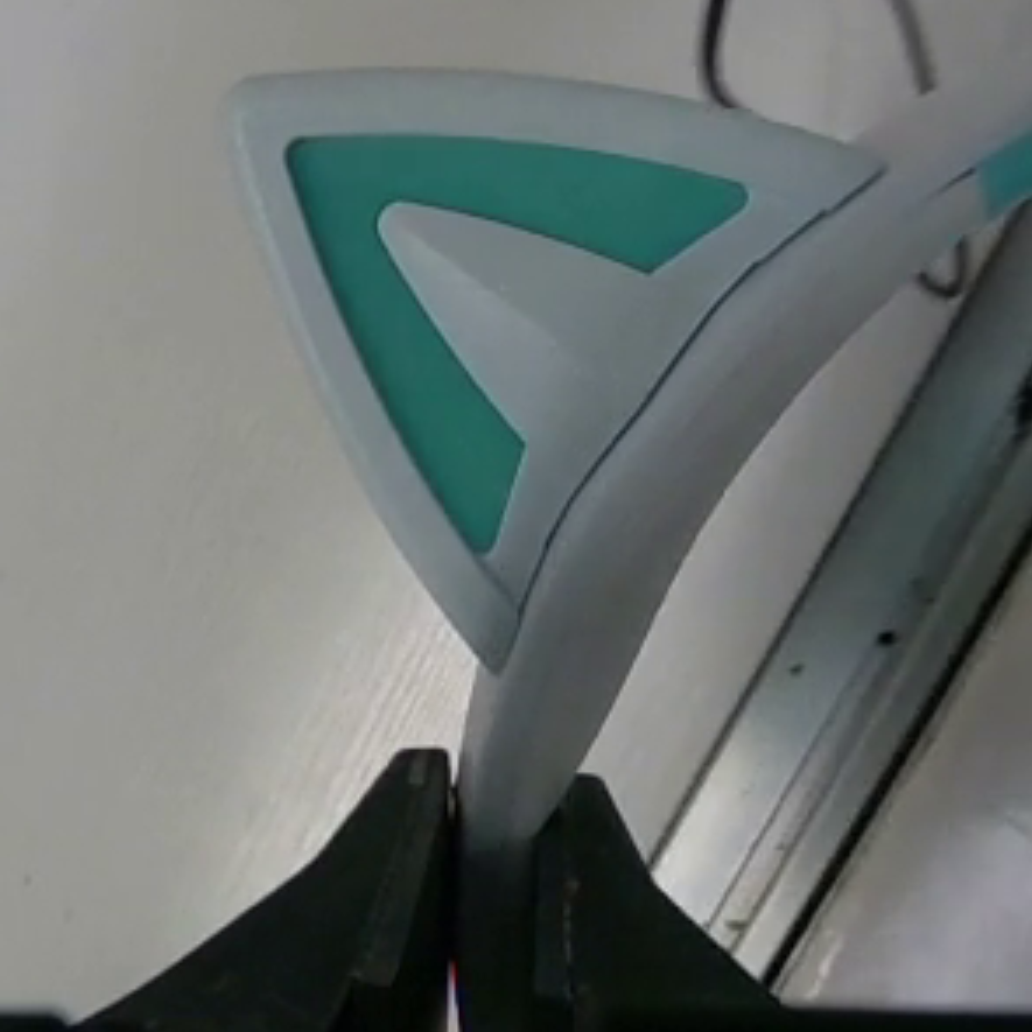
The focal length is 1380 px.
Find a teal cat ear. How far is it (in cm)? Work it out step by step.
Pixel: (498, 250)
Endpoints: (254, 85), (651, 389)
Size in the image = √((651 - 254)² + (389 - 85)²) = 500 px
Actual size ≈ 4.5 cm
Depth = focal length × actual size / size in the image = 1380 × 4.5 / 500 = 12.4 cm
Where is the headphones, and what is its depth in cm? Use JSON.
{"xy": [561, 292], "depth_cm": 12.1}
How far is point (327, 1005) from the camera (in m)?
0.083
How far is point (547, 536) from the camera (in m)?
0.124
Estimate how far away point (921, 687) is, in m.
0.334
